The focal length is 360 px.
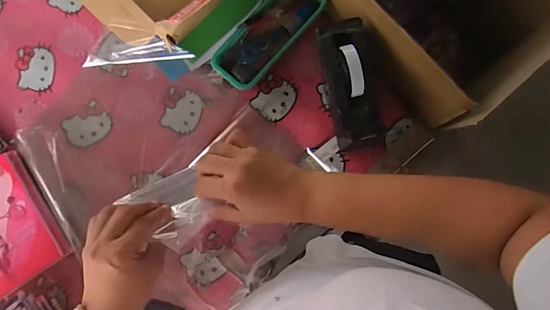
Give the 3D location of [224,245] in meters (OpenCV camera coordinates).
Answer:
(-0.084, 0.152, 0.622)

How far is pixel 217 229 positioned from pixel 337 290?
1.269 feet

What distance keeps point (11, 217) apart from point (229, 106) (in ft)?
1.267

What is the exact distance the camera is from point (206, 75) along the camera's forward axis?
0.647 metres

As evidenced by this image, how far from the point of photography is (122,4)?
0.593m

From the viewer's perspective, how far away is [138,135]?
64.3 centimetres

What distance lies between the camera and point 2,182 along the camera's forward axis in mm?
604

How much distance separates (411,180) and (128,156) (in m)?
0.492

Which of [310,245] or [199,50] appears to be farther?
[199,50]

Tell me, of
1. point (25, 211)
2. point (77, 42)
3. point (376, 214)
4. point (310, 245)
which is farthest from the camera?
point (77, 42)

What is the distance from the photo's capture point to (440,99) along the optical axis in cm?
55.0

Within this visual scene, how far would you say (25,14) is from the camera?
66.5 cm

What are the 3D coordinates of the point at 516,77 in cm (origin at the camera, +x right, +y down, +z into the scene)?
(37.0, -11.9, 51.9)

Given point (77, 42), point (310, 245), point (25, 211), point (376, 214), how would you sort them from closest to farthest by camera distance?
1. point (376, 214)
2. point (310, 245)
3. point (25, 211)
4. point (77, 42)

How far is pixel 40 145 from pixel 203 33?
338mm

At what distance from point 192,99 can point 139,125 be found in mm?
102

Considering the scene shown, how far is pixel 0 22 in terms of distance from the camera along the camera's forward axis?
2.192 ft

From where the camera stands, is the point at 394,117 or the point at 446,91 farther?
the point at 394,117

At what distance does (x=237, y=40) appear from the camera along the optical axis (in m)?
0.615

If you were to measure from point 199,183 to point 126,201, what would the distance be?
104 mm

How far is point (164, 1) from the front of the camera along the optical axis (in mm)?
598

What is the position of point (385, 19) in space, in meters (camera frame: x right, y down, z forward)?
(0.177, -0.217, 0.548)

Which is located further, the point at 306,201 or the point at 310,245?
the point at 310,245
